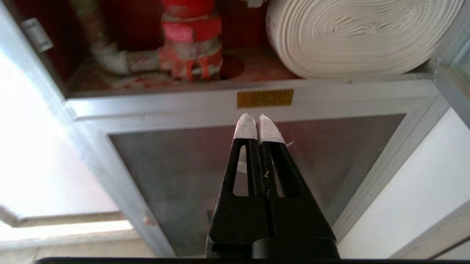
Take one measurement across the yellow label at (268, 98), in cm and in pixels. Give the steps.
Physical size ≈ 9.1 cm
Edges: (237, 100), (292, 97)
Size in pixels = √((292 − 237)² + (100 − 97)²) = 55 px
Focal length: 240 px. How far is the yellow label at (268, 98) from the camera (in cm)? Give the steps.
Distance = focal length × physical size / size in pixels = 240 × 9.1 / 55 = 39.7 cm
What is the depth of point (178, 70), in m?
0.400
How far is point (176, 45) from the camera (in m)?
0.373
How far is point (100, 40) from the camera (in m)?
0.378
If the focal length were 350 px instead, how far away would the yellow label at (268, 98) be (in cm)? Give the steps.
Distance = focal length × physical size / size in pixels = 350 × 9.1 / 55 = 57.9 cm
